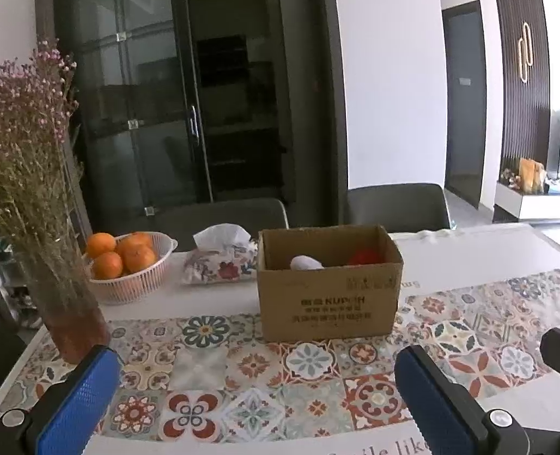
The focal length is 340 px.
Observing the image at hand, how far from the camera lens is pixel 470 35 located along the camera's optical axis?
8.504ft

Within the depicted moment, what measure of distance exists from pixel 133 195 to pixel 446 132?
5.946ft

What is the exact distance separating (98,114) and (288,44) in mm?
1114

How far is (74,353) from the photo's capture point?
507 millimetres

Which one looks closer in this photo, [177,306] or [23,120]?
[23,120]

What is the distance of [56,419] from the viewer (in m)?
0.062

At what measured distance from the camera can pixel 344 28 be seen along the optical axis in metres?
1.414

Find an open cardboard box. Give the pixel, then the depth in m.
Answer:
[329, 297], 0.522 m

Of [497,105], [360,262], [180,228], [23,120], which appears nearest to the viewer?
[23,120]

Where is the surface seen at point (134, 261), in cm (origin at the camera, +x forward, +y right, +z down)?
(68.4, -31.9, 7.2)

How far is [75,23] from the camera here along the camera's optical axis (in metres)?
1.354

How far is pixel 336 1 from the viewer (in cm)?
135.5

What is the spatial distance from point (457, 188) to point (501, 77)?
5.088 feet

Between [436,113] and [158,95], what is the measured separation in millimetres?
1483

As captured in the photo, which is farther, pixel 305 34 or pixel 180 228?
pixel 305 34

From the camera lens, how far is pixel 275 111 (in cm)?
186.6

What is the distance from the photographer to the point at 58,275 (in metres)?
0.459

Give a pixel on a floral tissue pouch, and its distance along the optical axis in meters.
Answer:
(220, 259), 0.750 meters

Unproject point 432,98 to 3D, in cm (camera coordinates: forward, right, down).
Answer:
(158.3, 82.5, -70.1)
